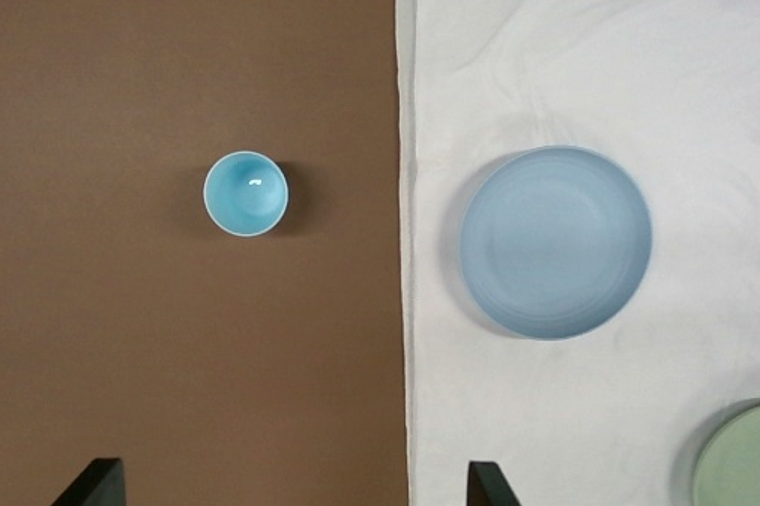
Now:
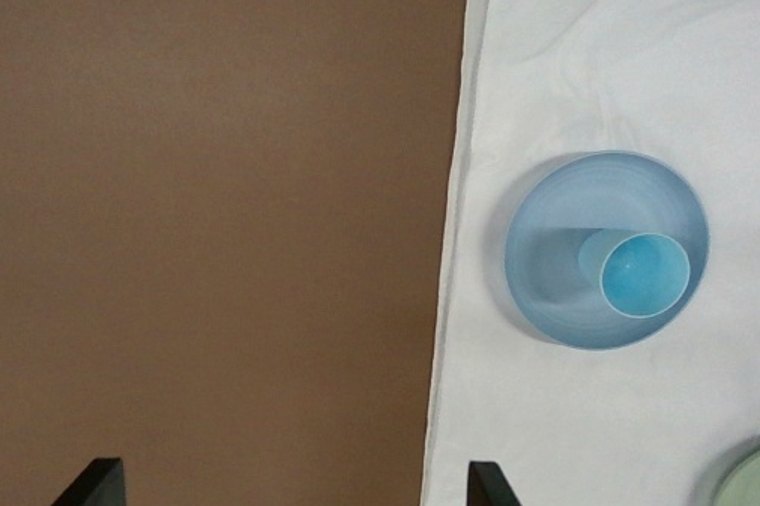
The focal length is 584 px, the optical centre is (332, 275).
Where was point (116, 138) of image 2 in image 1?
[73, 182]
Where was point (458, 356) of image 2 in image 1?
[429, 361]
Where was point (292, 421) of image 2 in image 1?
[272, 443]
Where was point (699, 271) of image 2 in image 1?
[646, 253]
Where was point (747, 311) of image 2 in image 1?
[698, 287]
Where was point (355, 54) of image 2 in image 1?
[296, 80]
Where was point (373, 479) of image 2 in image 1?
[359, 494]
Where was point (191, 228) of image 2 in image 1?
[154, 263]
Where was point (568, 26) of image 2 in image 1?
[493, 35]
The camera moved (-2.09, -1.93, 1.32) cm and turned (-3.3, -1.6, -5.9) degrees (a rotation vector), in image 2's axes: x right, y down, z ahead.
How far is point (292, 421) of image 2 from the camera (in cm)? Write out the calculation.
In image 1: (272, 443)
Lens distortion: small
Without the rotation = (272, 443) rotated by (3.3, 1.6, 5.9) degrees = (274, 401)
Parallax in y = 401 - 421 = -20 px
Pixels from centre = 401 - 275 = 126 px
Depth = (focal length * move down - pixels from centre * move ahead) / parallax = (584 * (-1.93) - 126 * 1.32) / (-20) = (-1127.12 - 166.32) / (-20) = -1293.44 / (-20) = 64.7 cm
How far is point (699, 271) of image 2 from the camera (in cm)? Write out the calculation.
In image 1: (646, 253)
Lens distortion: small
Without the rotation = (646, 253) rotated by (3.3, 1.6, 5.9) degrees = (670, 253)
Parallax in x = 670 - 699 = -29 px
Pixels from centre = 670 - 332 = 338 px
Depth = (focal length * move right - pixels from centre * move ahead) / parallax = (584 * (-2.09) - 338 * 1.32) / (-29) = (-1220.56 - 446.16) / (-29) = -1666.72 / (-29) = 57.5 cm
